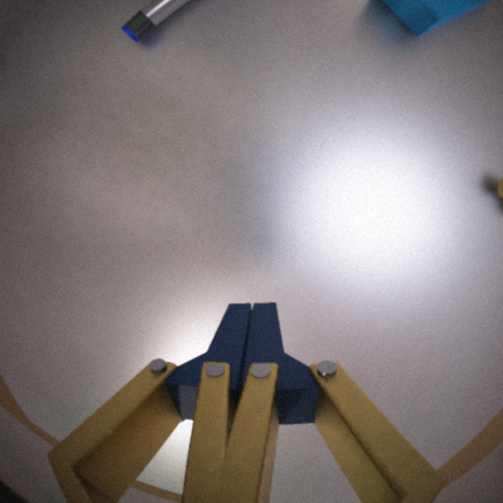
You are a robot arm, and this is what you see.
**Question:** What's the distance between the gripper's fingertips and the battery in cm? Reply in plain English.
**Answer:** 16 centimetres, roughly.

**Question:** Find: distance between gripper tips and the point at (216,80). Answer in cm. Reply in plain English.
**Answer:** The point at (216,80) is 11 centimetres away.

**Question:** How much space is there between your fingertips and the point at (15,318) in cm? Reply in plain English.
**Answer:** Estimated at 27 centimetres.

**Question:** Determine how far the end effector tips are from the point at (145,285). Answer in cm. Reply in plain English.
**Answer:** The point at (145,285) is 8 centimetres away.

